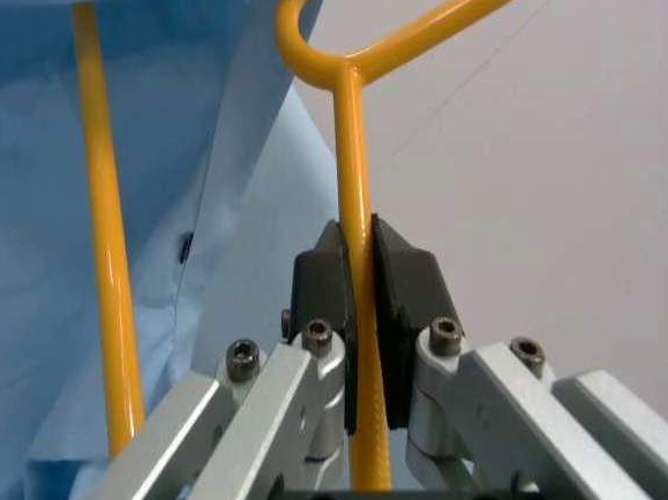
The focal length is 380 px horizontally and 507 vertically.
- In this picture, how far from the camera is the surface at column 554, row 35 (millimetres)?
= 556
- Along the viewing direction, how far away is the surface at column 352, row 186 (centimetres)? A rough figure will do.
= 14
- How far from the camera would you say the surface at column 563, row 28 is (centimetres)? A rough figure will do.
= 55
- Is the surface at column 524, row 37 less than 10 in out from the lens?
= No
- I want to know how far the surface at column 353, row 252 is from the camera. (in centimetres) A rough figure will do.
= 13
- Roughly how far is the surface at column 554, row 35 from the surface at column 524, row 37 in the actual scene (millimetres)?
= 40
